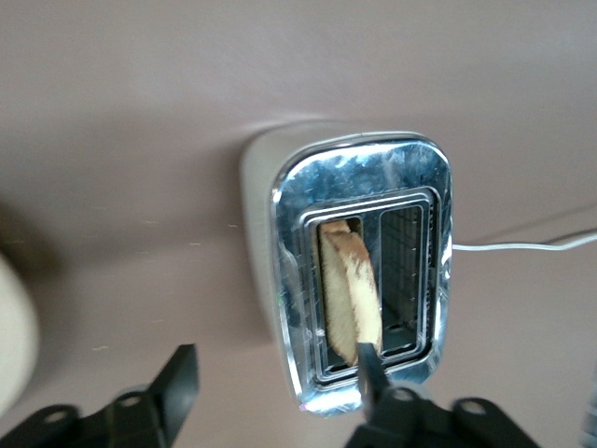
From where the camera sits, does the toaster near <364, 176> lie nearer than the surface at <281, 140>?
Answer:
yes
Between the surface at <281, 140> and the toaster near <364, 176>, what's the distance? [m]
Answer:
It's about 0.129 m.
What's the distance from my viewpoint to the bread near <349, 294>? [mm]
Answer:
I'd estimate 266 mm.
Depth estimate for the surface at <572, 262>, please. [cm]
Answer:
About 61.4 cm.
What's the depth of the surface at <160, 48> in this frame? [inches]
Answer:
Around 14.2 in.
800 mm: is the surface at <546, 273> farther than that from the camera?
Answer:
no
